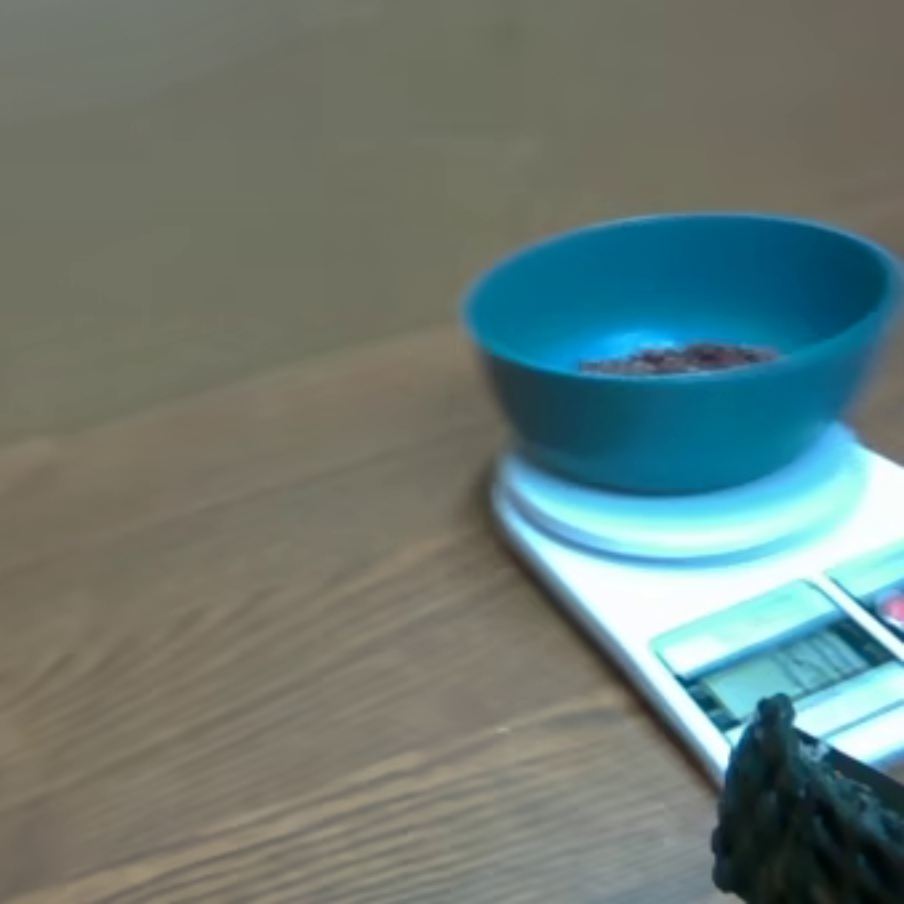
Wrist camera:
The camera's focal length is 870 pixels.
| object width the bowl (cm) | 13.7 |
